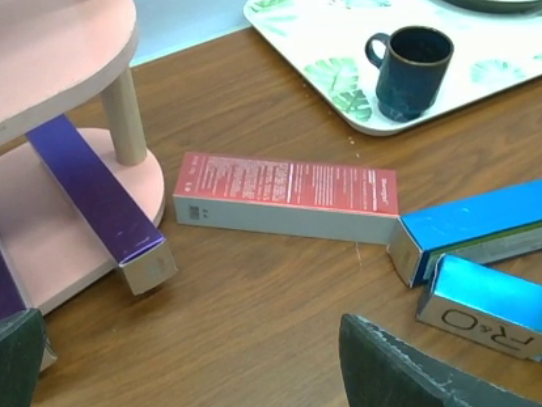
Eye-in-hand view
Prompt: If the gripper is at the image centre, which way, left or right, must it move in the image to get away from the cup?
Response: Left

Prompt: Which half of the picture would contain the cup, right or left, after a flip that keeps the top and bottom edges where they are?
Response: Left

